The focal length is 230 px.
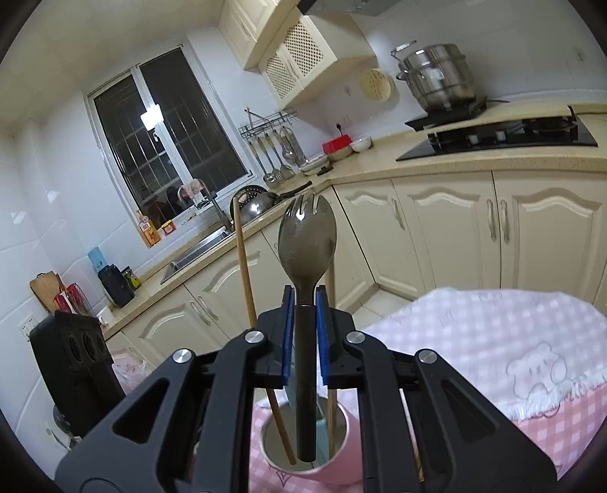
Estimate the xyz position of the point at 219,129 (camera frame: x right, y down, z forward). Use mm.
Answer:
(-636, -766, 1521)

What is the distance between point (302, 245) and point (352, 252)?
1.212m

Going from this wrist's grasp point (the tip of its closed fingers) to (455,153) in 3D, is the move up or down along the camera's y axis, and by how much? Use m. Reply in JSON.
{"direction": "up", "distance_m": 0.282}

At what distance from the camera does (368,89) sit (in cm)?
120.3

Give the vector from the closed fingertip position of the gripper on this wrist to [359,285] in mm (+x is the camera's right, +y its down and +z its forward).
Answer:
(322, 272, 1225)

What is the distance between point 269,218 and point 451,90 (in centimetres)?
92.2

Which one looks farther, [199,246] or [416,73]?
[199,246]

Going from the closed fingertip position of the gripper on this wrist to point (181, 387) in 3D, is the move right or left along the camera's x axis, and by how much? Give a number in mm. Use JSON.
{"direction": "left", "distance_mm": 38}

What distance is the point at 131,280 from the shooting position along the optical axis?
3.770ft

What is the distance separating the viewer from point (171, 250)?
1.382 meters

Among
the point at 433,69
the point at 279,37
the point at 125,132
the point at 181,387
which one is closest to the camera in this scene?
the point at 181,387

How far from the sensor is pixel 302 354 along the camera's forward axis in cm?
10.6

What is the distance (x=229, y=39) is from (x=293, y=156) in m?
1.123

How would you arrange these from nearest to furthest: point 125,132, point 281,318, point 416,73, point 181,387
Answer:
point 181,387, point 281,318, point 416,73, point 125,132

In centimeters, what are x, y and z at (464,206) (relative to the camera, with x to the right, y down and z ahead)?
(49.3, -8.6, 60.6)

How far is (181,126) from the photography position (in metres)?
1.392

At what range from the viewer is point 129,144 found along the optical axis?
1.250 meters

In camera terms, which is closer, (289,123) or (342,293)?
(342,293)

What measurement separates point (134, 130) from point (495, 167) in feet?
6.553

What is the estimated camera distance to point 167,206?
146.1cm

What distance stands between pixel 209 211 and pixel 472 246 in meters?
1.475

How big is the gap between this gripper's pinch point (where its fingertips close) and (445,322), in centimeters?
24.9

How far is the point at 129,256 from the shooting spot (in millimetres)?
1228

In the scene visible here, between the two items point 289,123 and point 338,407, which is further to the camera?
point 289,123

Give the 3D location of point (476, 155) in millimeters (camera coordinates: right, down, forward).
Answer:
(473, -217, 497)

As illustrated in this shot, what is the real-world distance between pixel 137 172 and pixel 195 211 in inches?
21.86

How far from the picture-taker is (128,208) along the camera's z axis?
4.079ft
